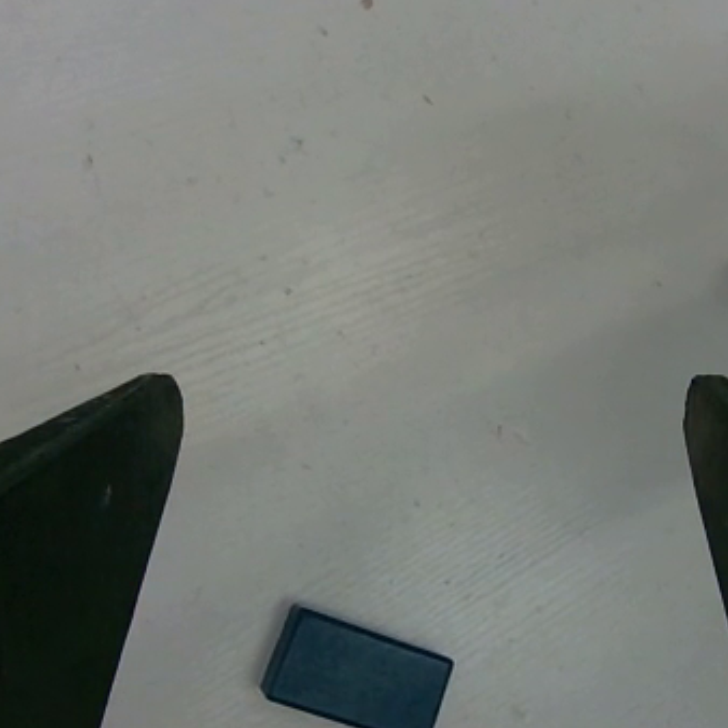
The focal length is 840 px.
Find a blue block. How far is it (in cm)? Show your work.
Location: (334, 670)
Endpoints: (275, 649), (440, 705)
Size in the image = √((440 - 275)² + (705 - 649)²) = 174 px
True size ≈ 6.1 cm
Depth = focal length × true size / size in the image = 840 × 6.1 / 174 = 29.4 cm
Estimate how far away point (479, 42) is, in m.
0.37
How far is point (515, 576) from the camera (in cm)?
32.7
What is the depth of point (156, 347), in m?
0.29
